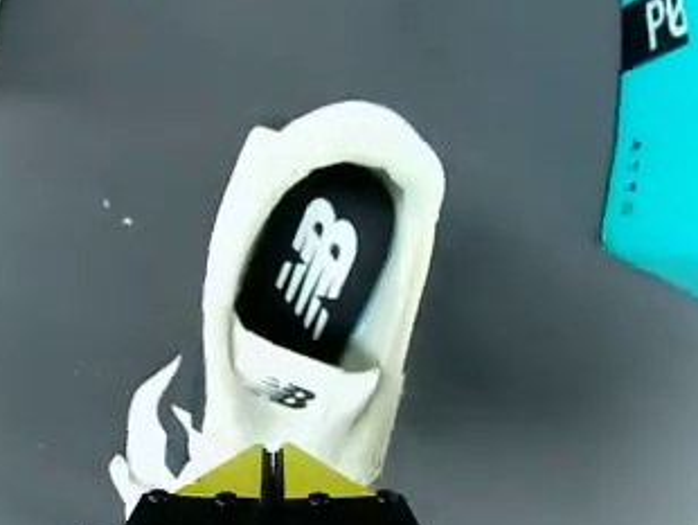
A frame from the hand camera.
1. distance from camera to the black insole at pixel [320, 262] (cm)?
21.4 centimetres.
2. Estimate the camera's range to the sneaker at pixel [307, 309]. (Unit: cm)
21.7 centimetres.
3. Tell me the distance from the viewpoint to pixel [539, 50]. (Unit: cm)
27.4 centimetres.
4. In three-dimensional space, how far apart are pixel [543, 469] and the black insole at pixel [320, 262] (cm)?
24.4 centimetres.
5. What's the z-distance of pixel [469, 224] from the camera (cm)?
27.4 centimetres.
6. How far from the camera would you say pixel [487, 28] is (cm)?
26.3 centimetres.
7. For the log: distance between pixel [539, 50] and the sneaker at pixel [307, 309] (cm)?
22.3 centimetres.
